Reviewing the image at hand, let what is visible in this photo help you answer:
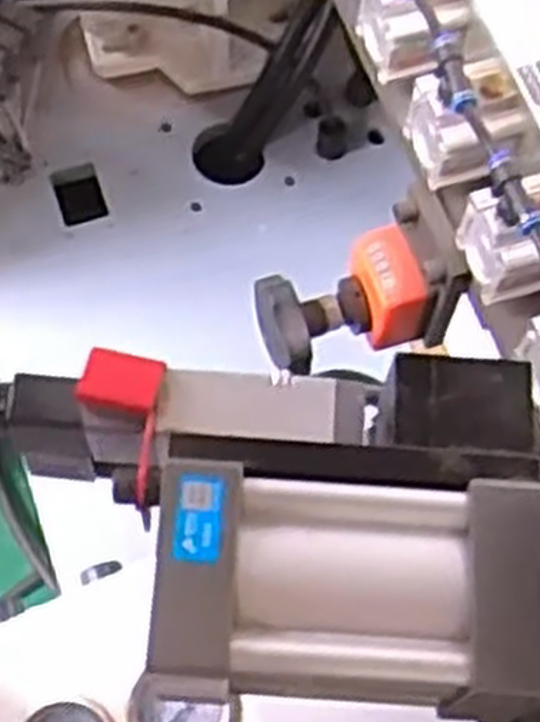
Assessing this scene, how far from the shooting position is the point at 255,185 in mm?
893

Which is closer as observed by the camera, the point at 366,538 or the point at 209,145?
the point at 366,538

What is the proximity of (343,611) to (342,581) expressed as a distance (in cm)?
1.1

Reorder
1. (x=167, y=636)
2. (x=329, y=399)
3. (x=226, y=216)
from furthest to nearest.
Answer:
(x=226, y=216) → (x=329, y=399) → (x=167, y=636)

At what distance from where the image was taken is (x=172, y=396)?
1.382 feet

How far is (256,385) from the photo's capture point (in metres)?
0.427

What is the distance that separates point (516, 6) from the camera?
641 mm

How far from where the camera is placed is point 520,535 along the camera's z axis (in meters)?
0.396

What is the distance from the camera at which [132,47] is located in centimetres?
93.3

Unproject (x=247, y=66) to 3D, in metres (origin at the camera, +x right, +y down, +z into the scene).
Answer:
(-0.018, -0.236, 0.928)

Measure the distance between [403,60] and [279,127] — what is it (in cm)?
31.5

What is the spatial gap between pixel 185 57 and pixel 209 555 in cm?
62.7

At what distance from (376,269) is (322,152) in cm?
29.9

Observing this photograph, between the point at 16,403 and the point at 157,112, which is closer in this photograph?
the point at 16,403

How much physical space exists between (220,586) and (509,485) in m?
0.109

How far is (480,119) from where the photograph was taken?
58.3 centimetres

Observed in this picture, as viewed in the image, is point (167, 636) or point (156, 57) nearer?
point (167, 636)

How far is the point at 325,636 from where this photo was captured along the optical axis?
15.12 inches

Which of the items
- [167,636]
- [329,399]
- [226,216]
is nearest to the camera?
[167,636]

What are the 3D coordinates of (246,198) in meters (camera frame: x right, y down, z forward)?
(-0.018, -0.126, 0.892)

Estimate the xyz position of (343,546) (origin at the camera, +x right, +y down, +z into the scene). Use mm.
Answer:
(26, 66, 401)

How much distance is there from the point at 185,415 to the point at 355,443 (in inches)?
2.49

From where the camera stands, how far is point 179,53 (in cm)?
93.0
